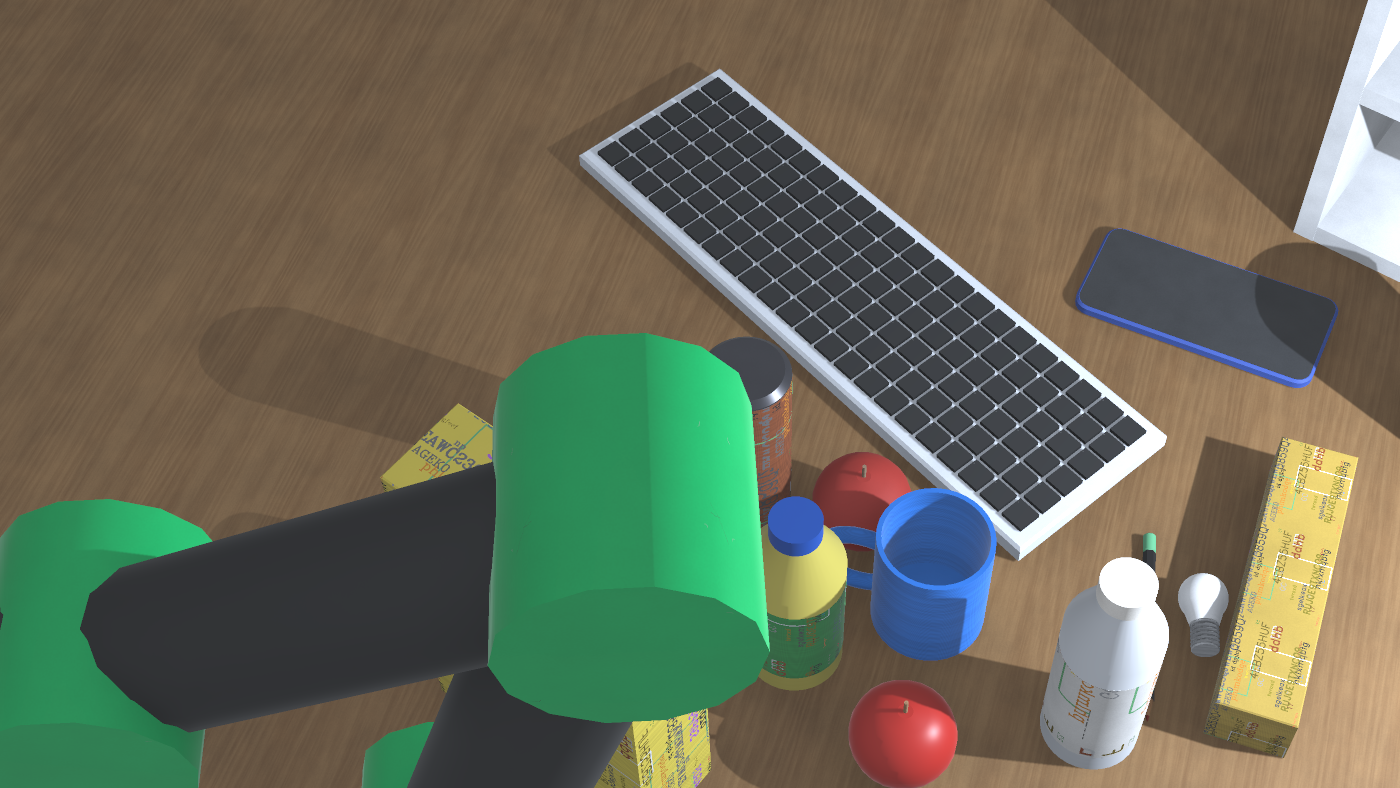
Which has the larger distance to the camera, the bottle at (1105, 667) or the mug at (929, 555)?
[A] the bottle [B] the mug
B
Would you say the phone at (1208, 307) sits under 1 m away from the camera?
[A] No [B] Yes
A
Give me the range from the camera to the spot at (731, 638).
[A] 0.44 m [B] 0.64 m [C] 0.95 m
B
depth of the spot at (474, 267)
[A] 2.34 m [B] 4.04 m [C] 1.35 m
C
Ranking the spot at (473, 317) and the spot at (714, 440) by distance from the camera, which comes out farther?
[A] the spot at (714, 440) [B] the spot at (473, 317)
B
the depth at the spot at (49, 318)?
[A] 2.62 m [B] 1.34 m [C] 5.12 m
B
depth of the spot at (1073, 380)
[A] 1.26 m [B] 2.75 m [C] 13.19 m [D] 6.03 m
A
Could you work out the distance between the phone at (1208, 307) and the bottle at (1105, 667)?
[A] 1.66 m [B] 0.36 m [C] 0.77 m
B
